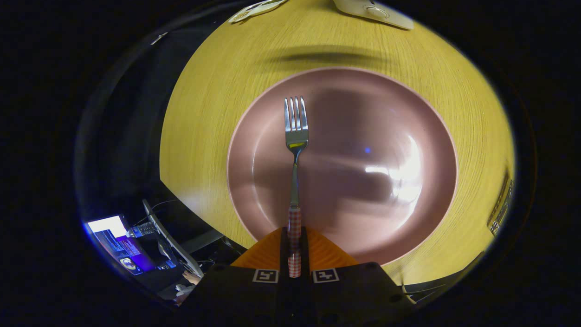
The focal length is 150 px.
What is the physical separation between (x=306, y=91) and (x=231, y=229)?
24.1 centimetres

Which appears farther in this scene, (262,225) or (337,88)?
(262,225)

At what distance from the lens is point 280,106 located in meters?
0.139

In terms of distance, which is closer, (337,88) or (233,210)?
(337,88)

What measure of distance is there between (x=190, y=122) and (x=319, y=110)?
242 mm

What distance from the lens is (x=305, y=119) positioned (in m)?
0.133

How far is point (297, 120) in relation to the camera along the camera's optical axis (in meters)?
0.135

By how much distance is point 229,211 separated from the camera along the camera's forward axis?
0.205m

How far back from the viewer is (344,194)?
0.434ft

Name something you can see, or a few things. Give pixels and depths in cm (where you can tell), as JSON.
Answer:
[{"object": "cutlery holder", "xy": [501, 206]}, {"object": "yellow wooden table", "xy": [218, 90], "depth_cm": 19.9}, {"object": "lit laptop screen", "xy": [116, 238]}, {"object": "fork", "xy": [296, 136], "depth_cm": 13.7}, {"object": "pink plate", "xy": [413, 104], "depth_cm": 8.6}]

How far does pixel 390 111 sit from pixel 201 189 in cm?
29.4

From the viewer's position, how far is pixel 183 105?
0.826 ft

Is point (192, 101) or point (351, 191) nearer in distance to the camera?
point (351, 191)

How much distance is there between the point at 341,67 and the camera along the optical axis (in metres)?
0.097

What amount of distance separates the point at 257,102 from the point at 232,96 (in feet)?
0.281

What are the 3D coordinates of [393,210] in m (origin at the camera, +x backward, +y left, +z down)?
(-0.112, -0.096, 0.049)

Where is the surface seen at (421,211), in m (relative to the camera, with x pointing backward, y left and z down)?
(-0.096, -0.123, 0.049)

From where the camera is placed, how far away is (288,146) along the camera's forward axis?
0.454ft
